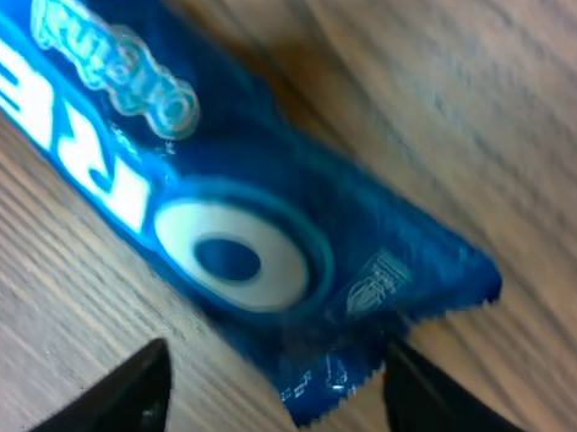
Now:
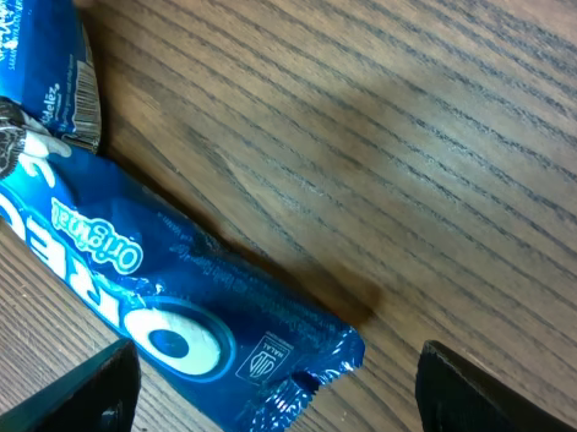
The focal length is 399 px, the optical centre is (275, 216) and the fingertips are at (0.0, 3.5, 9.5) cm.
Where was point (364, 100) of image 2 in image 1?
out of view
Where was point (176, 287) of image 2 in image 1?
[253, 173]
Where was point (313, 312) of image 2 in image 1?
[437, 228]
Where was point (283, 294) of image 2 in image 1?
[399, 198]
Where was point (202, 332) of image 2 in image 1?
[287, 245]
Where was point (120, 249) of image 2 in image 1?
[161, 94]
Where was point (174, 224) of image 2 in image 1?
[241, 73]
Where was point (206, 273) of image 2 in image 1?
[298, 156]
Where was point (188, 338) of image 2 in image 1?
[263, 253]
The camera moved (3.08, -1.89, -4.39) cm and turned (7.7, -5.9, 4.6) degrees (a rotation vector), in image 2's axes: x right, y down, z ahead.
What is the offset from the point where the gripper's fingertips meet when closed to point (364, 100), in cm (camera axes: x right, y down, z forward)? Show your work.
In image 1: out of view, so can't triangulate
Depth by eye: about 12.9 cm
Right of the camera = (x - centre x) * depth / focal length = (364 - 275) * 12.9 / 399 = 2.9 cm
Down from the camera = (y - centre y) * depth / focal length = (100 - 216) * 12.9 / 399 = -3.8 cm
From the fingertips = (right, down, depth) - fingertips = (2.9, -3.8, 12.9) - (0.0, 3.5, 9.5) = (2.9, -7.3, 3.4) cm
Would the fingertips close on that exact spot? no
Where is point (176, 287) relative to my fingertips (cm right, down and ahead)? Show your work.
In image 1: (253, 173)
Lens distortion: small
Corrected for the turn = (253, 173) rotated by (-7.7, 5.9, -4.6) degrees = (293, 227)
Parallax in x = 293 - 176 = 117 px
Pixels from centre = 293 - 275 = 18 px
Depth = (focal length * move right - pixels from centre * move ahead) / parallax = (399 * 3.08 - 18 * (-4.39)) / 117 = (1228.92 - (-79.02)) / 117 = 1307.94 / 117 = 11.2 cm
Right of the camera = (x - centre x) * depth / focal length = (176 - 275) * 11.2 / 399 = -2.8 cm
Down from the camera = (y - centre y) * depth / focal length = (287 - 216) * 11.2 / 399 = 2.0 cm
From the fingertips = (right, down, depth) - fingertips = (-2.8, 2.0, 11.2) - (0.0, 3.5, 9.5) = (-2.8, -1.5, 1.7) cm
Would the fingertips close on that exact spot? no
